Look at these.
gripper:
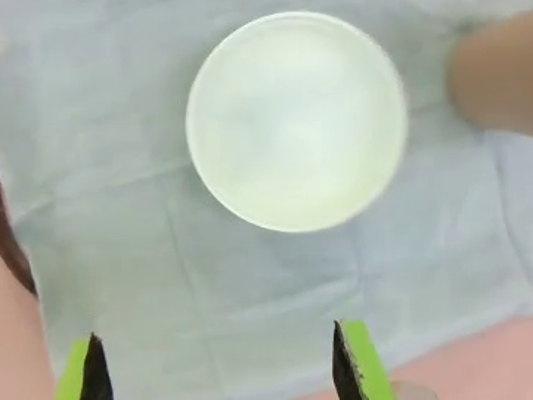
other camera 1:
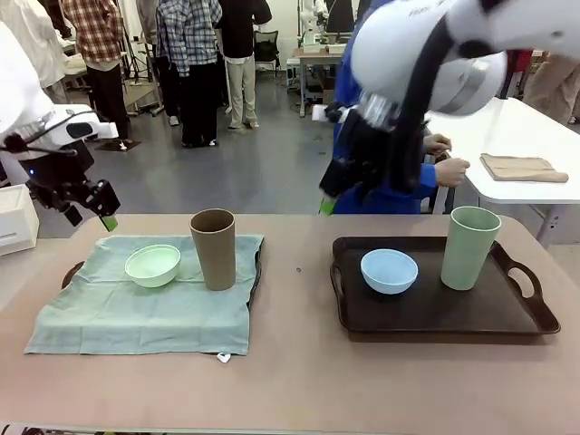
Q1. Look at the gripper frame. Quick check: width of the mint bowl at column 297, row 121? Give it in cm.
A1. 11.7 cm.

